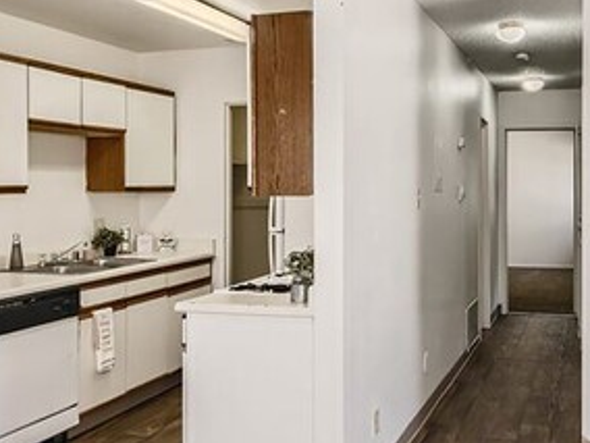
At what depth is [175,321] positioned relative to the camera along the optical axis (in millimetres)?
5638

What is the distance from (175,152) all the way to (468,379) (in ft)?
8.97

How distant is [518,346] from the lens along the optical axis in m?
7.12

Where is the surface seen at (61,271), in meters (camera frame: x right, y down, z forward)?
(-1.38, 0.29, 4.93)

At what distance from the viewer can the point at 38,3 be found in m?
4.75

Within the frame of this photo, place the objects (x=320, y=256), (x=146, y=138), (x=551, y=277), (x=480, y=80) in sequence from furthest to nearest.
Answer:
(x=551, y=277) → (x=480, y=80) → (x=146, y=138) → (x=320, y=256)

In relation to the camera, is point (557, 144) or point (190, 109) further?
point (557, 144)

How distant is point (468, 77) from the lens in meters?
6.67

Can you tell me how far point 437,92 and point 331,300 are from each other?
2.42 meters

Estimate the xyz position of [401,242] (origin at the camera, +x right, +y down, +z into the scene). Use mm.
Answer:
(557, 107, 4309)

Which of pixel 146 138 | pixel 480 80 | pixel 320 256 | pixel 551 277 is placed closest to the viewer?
pixel 320 256

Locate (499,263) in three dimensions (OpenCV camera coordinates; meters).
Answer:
(2.15, 0.43, 8.70)

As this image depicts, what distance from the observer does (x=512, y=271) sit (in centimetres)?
1279

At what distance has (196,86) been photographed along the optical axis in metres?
6.29

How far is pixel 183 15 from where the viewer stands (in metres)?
4.74

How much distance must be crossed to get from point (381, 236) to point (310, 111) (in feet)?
2.65

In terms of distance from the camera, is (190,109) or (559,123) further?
(559,123)

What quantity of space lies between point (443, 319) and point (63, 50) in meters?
3.09

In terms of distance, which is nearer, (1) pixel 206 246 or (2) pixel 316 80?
(2) pixel 316 80

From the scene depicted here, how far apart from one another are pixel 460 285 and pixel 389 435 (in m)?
2.30

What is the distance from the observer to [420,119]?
4782mm

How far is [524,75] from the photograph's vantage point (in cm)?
758

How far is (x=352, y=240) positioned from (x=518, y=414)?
2.30 m
